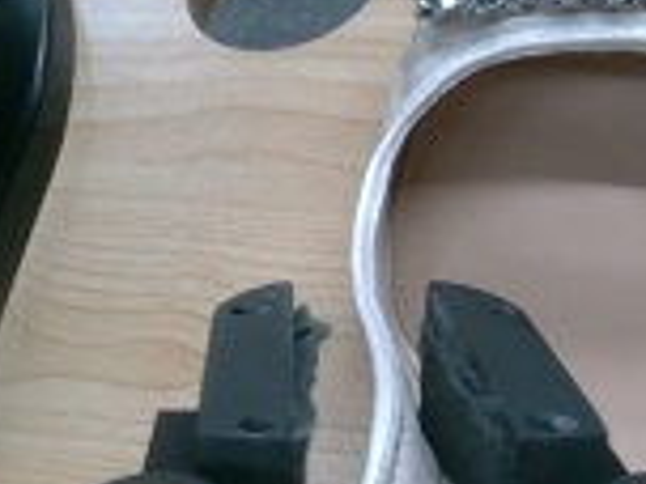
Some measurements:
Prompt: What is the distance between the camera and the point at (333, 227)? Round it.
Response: Roughly 19cm.

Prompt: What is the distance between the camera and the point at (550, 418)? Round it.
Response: Roughly 8cm.

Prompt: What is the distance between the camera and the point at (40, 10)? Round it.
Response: Roughly 23cm.

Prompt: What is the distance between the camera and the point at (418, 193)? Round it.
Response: Roughly 18cm.

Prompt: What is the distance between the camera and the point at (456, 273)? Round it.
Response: Roughly 17cm.

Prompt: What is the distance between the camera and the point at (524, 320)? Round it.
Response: Roughly 11cm.

